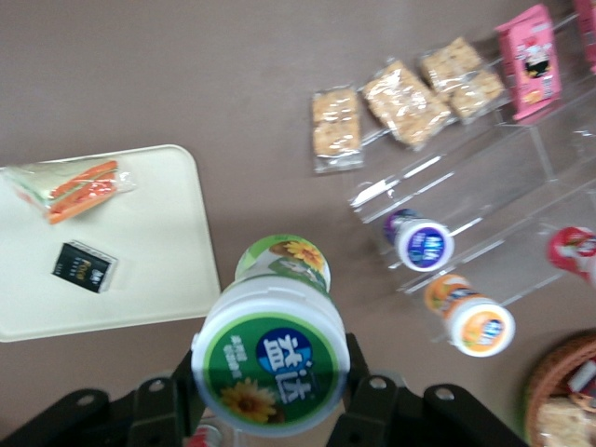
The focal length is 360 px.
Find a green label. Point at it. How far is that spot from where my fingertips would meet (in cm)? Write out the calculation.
Where the fingertips would meet: pixel (279, 347), depth: about 15.5 cm
Green label: pixel (272, 372), depth: about 11.9 cm
Ahead = object depth - fingertip depth = 11.9 - 15.5 = -3.6 cm
Right of the fingertips: about 0.0 cm
Down from the fingertips: about -0.4 cm
Distance = sqrt(ahead^2 + right^2 + down^2) = sqrt((-3.6)^2 + 0.0^2 + (-0.4)^2) = 3.6 cm
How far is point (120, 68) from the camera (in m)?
0.49
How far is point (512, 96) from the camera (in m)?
0.46
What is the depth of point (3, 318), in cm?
56.8
